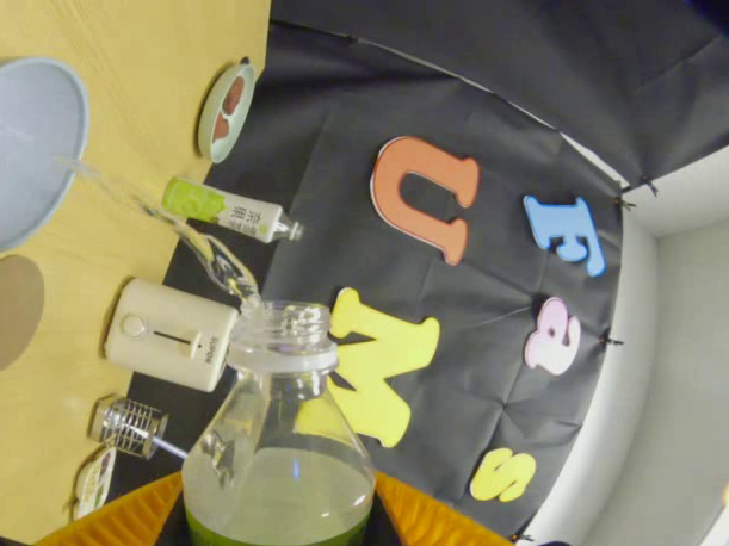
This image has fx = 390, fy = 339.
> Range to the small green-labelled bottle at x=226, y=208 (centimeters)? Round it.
About 52 centimeters
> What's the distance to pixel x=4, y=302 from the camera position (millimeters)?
About 228 millimeters
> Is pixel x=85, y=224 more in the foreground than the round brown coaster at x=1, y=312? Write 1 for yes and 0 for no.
0
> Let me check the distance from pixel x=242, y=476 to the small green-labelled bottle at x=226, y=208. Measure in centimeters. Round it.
About 50 centimeters
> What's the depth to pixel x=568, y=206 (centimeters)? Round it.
About 112 centimeters
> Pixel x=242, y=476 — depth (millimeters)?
About 85 millimeters
